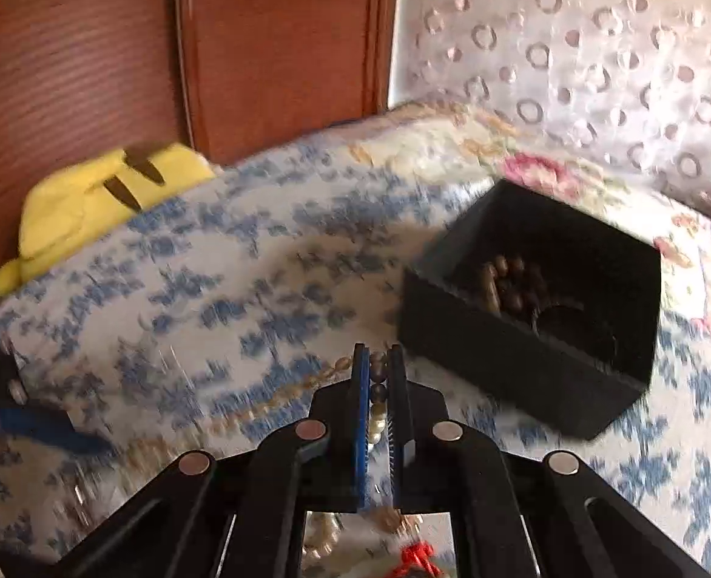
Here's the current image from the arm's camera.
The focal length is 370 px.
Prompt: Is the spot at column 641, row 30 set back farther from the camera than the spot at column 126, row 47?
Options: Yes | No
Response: Yes

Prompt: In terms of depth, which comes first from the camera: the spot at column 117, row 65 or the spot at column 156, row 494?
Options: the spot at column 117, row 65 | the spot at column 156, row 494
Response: the spot at column 156, row 494

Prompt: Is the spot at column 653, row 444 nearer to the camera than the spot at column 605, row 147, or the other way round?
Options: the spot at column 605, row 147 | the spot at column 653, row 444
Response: the spot at column 653, row 444

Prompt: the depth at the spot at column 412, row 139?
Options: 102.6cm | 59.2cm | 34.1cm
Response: 102.6cm

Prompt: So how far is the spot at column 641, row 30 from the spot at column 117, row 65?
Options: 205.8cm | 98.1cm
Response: 205.8cm

